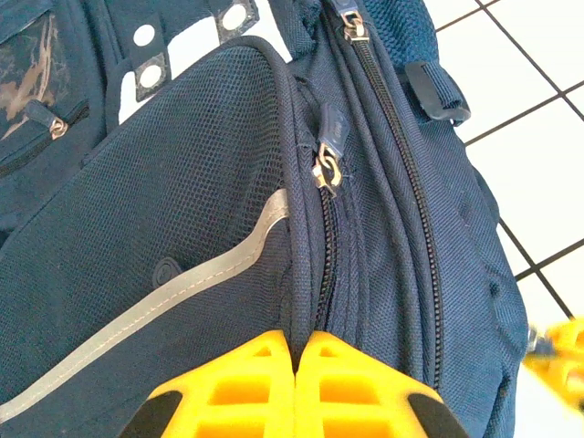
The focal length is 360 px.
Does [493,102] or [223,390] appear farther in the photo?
[493,102]

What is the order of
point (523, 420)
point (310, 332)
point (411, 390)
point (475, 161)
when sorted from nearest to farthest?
point (411, 390)
point (310, 332)
point (523, 420)
point (475, 161)

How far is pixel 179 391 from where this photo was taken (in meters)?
0.064

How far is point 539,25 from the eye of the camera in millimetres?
296

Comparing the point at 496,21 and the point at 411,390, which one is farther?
the point at 496,21

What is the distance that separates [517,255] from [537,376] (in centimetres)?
10.5

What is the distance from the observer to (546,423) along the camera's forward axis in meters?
0.221

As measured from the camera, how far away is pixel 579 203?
0.254 meters

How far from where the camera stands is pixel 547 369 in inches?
6.43

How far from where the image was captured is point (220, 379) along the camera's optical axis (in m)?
0.070

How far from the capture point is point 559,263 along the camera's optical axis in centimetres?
24.5

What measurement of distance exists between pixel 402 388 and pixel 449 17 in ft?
1.111

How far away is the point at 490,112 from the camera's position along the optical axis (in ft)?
0.920

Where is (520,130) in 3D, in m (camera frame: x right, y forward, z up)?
(0.177, 0.274, 0.069)

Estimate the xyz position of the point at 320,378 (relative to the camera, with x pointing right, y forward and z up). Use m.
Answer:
(0.006, 0.069, -0.030)

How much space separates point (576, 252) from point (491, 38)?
18.3 cm
